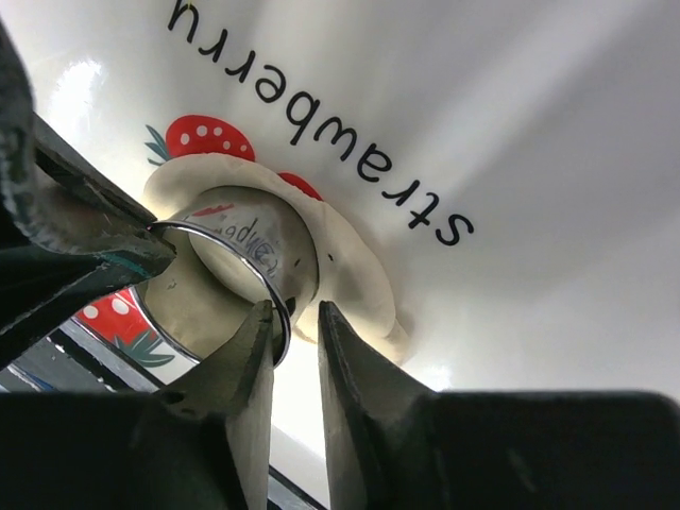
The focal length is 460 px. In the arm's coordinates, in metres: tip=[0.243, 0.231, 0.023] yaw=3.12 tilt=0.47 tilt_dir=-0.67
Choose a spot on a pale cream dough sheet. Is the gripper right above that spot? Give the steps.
Pale cream dough sheet: pixel (353, 286)
Where the gripper would land: (299, 308)
Error right in the picture ≈ 0.015 m
Error up in the picture ≈ 0.007 m
Picture right, in the arm's axes = (cos(yaw), sin(yaw)) = (cos(3.12), sin(3.12)) = (-1.000, 0.022)
Picture up, in the arm's axes = (-sin(yaw), cos(yaw)) = (-0.022, -1.000)
Move = error right × picture right + error up × picture up = 0.015 × (-1.000, 0.022) + 0.007 × (-0.022, -1.000) = (-0.015, -0.007) m
New position = tip + move = (0.243, 0.231) + (-0.015, -0.007) = (0.228, 0.224) m
Length of the move = √((-0.015)² + (-0.007)²) = 0.017 m
Lined up (within 0.02 m)? 0.017 < 0.02, so yes
